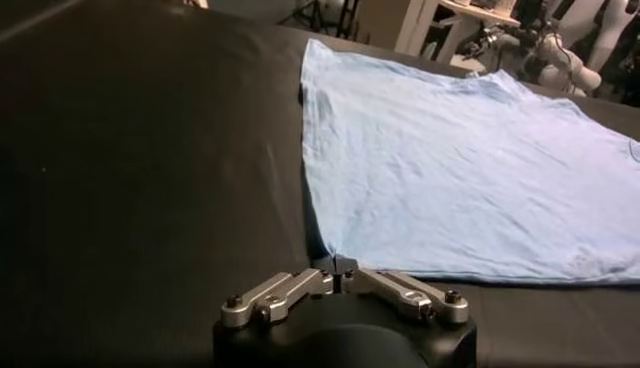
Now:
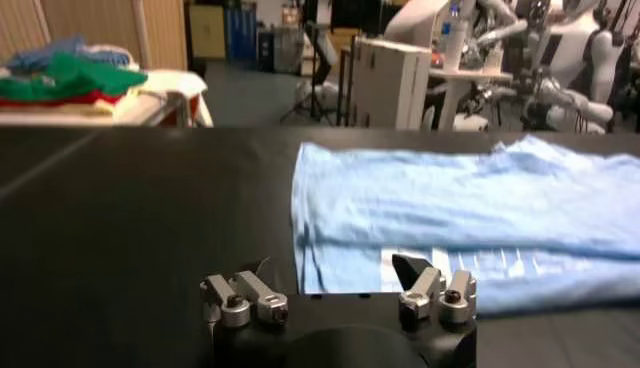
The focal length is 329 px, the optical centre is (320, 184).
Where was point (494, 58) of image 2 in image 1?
[507, 1]
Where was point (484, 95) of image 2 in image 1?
[488, 39]
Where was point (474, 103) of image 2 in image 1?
[476, 46]
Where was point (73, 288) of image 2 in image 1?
[90, 119]
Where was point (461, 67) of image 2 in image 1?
[472, 3]
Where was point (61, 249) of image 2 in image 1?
[74, 86]
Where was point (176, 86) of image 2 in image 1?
out of view
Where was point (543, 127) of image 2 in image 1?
[533, 82]
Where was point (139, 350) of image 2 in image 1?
[150, 172]
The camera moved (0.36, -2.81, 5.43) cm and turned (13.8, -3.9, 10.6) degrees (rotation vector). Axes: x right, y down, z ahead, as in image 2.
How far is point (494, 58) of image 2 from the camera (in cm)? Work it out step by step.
Same point in image 1: (507, 1)
Lens distortion: small
Corrected for the turn = (507, 1) rotated by (-13.8, 3.9, -10.6) degrees = (488, 60)
Parallax in x = 488 − 494 = -6 px, too small to triangulate
Depth ≈ 140.6 cm
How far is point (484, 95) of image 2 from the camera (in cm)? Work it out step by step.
Same point in image 1: (488, 39)
Lens distortion: small
Corrected for the turn = (488, 39) rotated by (-13.8, 3.9, -10.6) degrees = (480, 94)
Parallax in x = 480 − 484 = -4 px, too small to triangulate
Depth ≈ 213.7 cm
